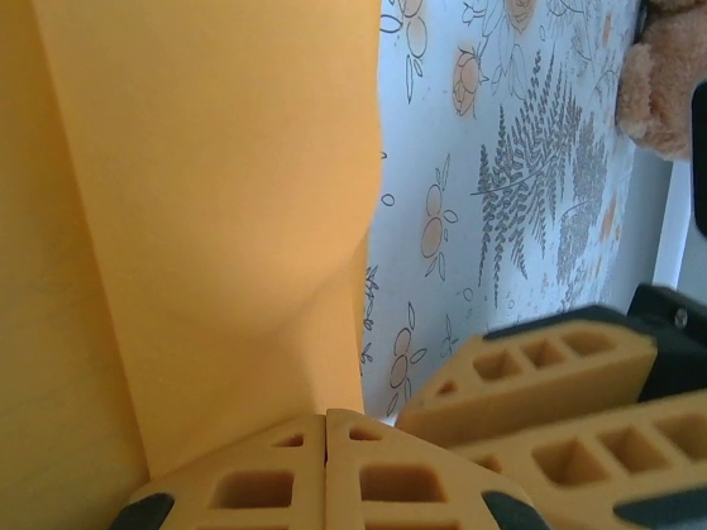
### fingers to the teddy how far
[cm] Roughly is fine.
42 cm

